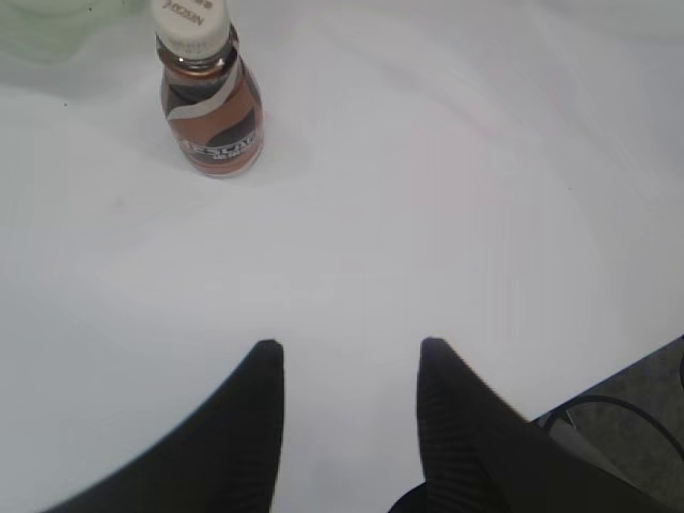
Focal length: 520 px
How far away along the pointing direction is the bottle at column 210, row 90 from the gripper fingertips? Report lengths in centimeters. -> Only counting the approach direction, the bottle at column 210, row 90 is forward of the fingertip plane by 17.8 centimeters.
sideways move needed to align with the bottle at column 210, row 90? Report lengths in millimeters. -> The lateral move that lines the hand up with the bottle at column 210, row 90 is 71 millimeters to the left.
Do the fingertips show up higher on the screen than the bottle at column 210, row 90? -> No.
